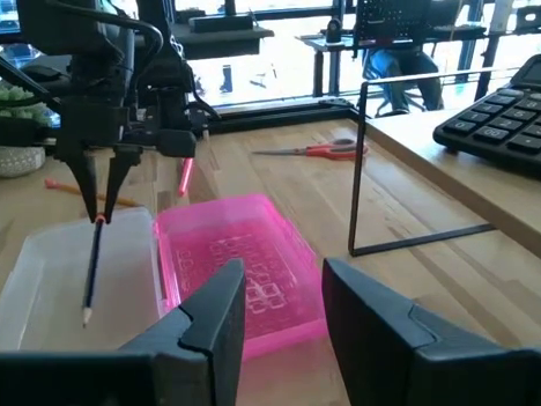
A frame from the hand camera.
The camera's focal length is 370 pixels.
Which sideways direction is toward the pink tray seen at (214, 231) for the gripper, left or right? Return JSON. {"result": "left"}
Does the gripper overshoot the pink tray seen at (214, 231) with its fingertips when it advances 50 cm in its pointing direction? Return JSON. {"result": true}
